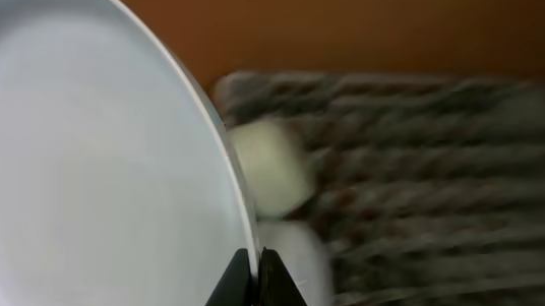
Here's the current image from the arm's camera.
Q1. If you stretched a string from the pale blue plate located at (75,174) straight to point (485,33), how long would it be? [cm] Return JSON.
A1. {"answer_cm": 49.4}

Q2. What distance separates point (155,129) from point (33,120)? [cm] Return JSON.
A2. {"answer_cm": 6.0}

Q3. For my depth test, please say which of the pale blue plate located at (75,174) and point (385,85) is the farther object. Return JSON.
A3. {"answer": "point (385,85)"}

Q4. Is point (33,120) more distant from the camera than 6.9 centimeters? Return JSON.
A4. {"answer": true}

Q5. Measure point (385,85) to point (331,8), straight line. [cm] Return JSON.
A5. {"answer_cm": 15.8}

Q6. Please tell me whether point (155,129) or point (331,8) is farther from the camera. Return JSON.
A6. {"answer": "point (331,8)"}

